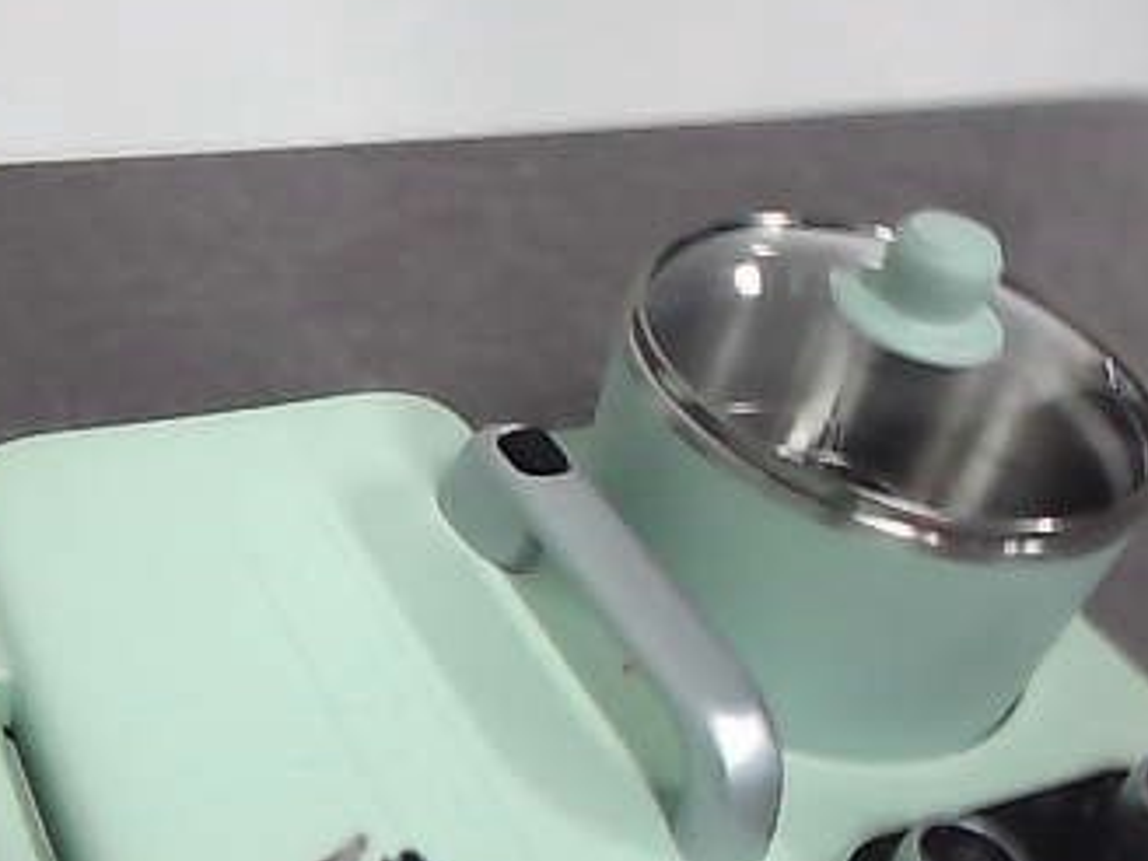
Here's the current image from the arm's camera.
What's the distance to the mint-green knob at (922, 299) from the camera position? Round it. Estimated at 17 in.
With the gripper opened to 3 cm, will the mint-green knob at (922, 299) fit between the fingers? No
